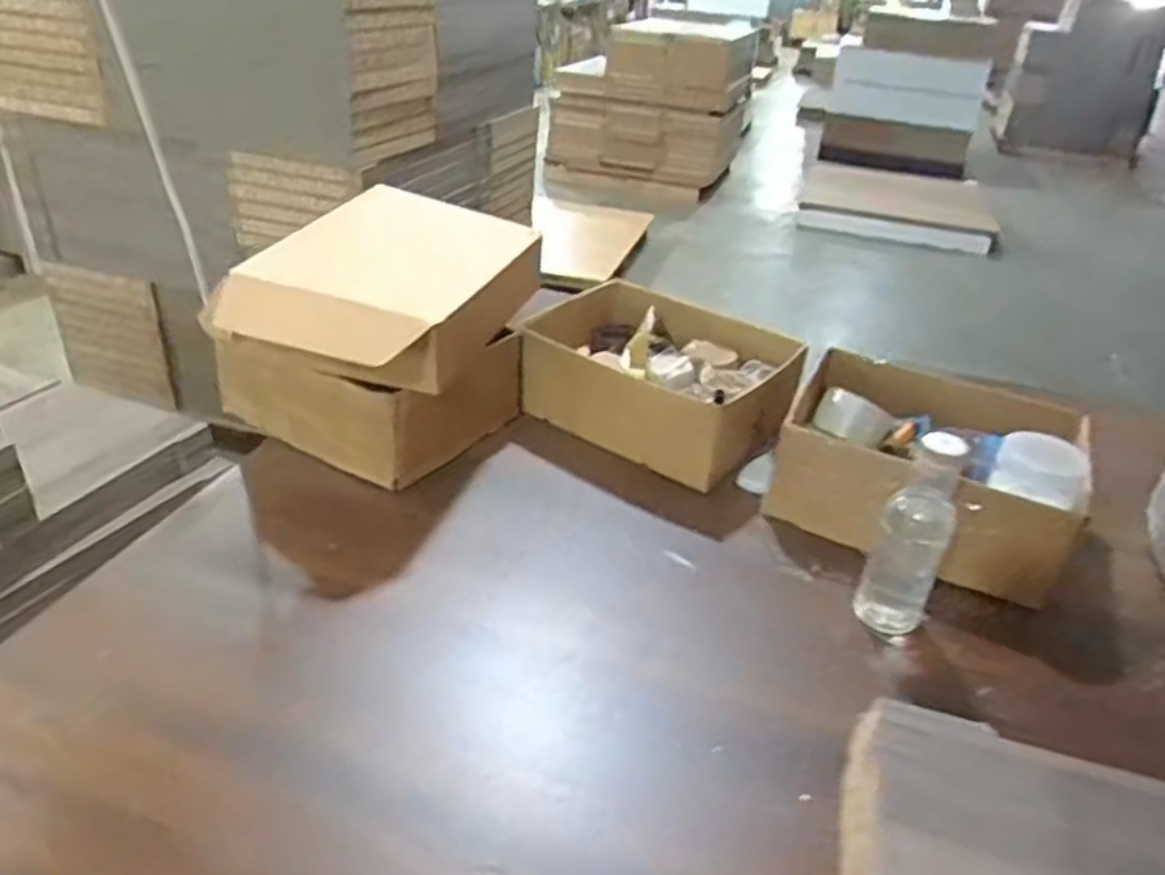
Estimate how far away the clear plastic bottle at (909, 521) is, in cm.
80.0
